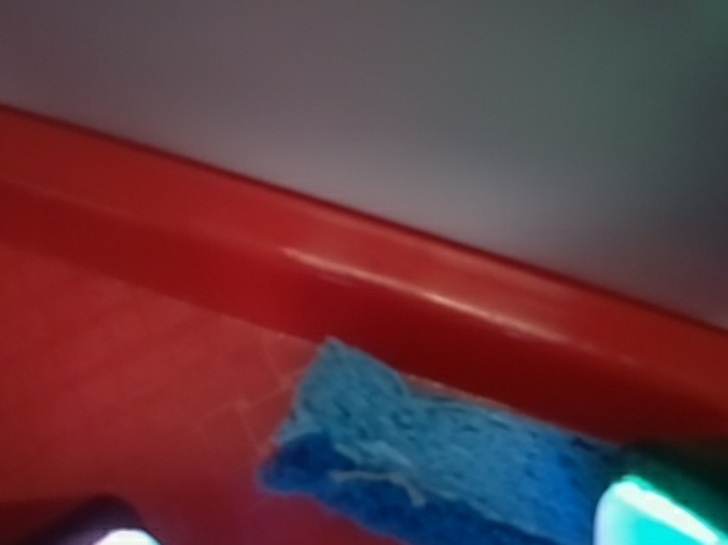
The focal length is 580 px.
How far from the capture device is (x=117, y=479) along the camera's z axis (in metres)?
0.092

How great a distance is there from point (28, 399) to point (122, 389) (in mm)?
16

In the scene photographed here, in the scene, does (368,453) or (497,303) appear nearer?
(368,453)

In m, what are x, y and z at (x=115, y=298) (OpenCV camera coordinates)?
(-0.043, 0.004, 0.101)

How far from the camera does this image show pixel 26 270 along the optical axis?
10.2cm

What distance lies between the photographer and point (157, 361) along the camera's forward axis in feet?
0.321

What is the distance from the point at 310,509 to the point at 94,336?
0.156ft

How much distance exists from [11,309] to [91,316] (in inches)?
0.57

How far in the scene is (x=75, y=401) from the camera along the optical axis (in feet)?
0.314

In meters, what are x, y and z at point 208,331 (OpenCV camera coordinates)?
(-0.027, 0.010, 0.100)

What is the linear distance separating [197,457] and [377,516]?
3.7 centimetres

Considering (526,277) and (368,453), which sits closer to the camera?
(368,453)

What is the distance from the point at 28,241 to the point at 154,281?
2.4 centimetres

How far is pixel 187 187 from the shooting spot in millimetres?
96

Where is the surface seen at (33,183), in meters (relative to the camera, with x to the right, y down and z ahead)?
(-0.054, -0.015, 0.095)

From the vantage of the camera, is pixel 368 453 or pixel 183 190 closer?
pixel 368 453

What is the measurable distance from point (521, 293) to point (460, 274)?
0.011 metres

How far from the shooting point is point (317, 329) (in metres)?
0.098

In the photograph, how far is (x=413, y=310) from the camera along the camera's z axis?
9.2cm

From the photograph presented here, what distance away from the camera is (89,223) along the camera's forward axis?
0.096 m

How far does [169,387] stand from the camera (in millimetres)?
97
